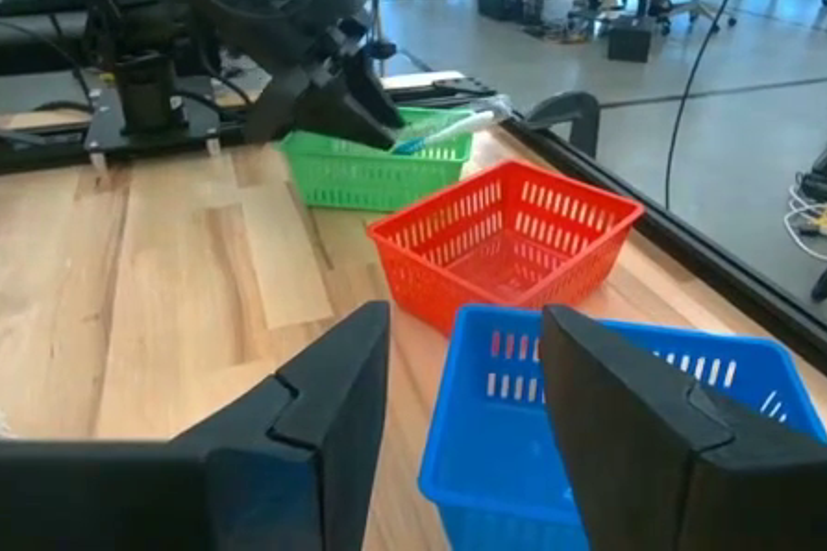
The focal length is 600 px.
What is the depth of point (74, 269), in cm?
42.6
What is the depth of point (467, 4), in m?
5.277
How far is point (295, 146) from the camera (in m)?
0.498
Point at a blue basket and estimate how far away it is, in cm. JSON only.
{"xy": [493, 483], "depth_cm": 27.4}
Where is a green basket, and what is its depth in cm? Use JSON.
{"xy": [348, 174], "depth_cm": 48.3}
